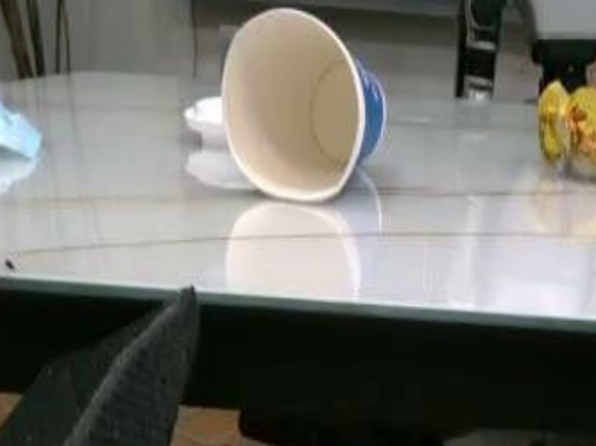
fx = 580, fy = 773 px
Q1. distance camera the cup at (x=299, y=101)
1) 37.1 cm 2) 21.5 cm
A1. 1

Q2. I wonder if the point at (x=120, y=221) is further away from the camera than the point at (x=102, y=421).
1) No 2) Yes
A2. 2

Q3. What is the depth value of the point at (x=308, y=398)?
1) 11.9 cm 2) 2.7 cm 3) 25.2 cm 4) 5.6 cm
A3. 3

